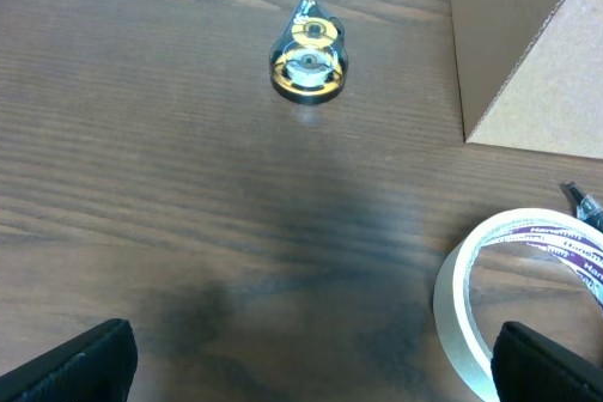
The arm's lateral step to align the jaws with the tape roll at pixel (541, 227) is 4 inches to the right.
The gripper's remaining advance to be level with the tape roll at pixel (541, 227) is 3 inches.
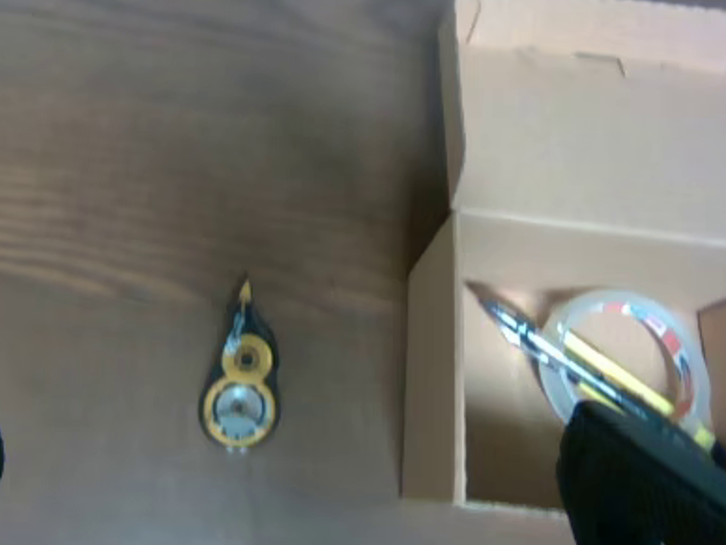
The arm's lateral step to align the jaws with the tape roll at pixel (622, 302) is 8 inches to the right.
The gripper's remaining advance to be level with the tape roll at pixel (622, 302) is 9 inches.
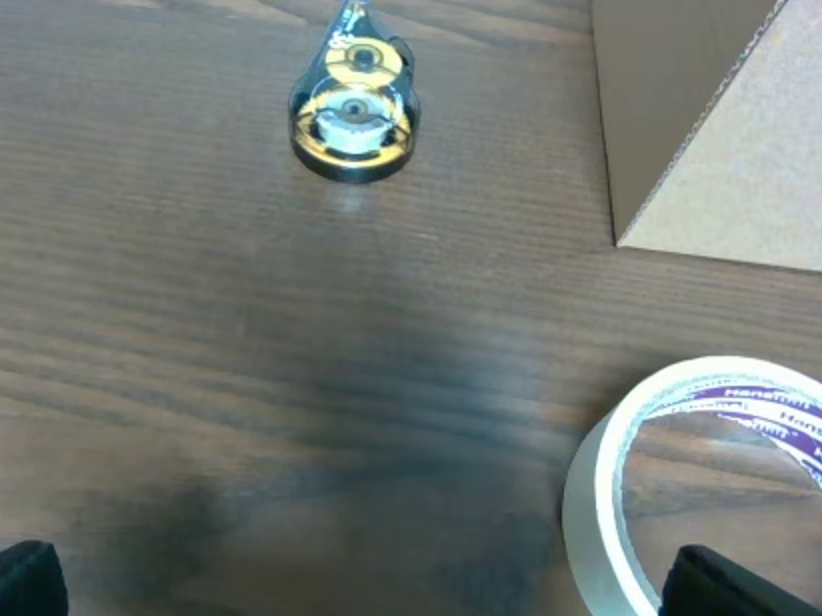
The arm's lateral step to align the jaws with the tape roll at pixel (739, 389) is 4 inches to the right.
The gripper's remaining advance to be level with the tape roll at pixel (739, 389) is 3 inches.
